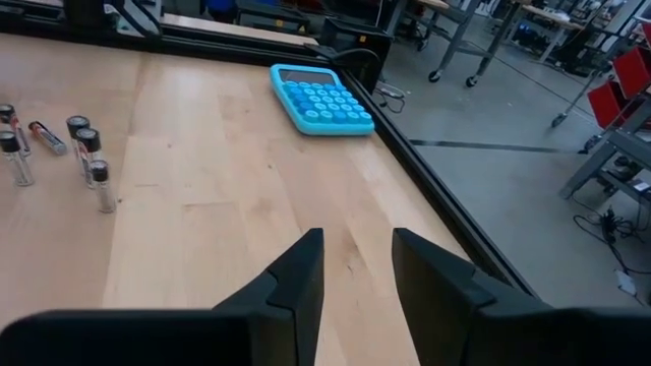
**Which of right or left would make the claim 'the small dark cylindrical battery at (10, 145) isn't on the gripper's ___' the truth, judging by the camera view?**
right

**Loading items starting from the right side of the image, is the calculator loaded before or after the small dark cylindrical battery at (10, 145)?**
before

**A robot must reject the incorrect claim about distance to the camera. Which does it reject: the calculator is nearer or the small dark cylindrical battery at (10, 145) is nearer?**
the calculator is nearer

